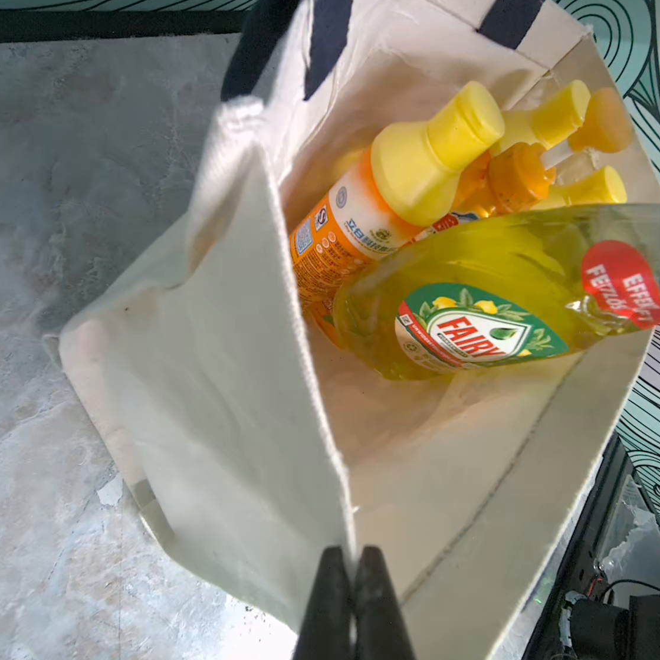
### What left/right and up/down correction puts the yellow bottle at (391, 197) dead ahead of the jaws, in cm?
2 centimeters right, 5 centimeters up

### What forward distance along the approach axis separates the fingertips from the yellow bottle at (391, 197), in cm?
16 centimeters

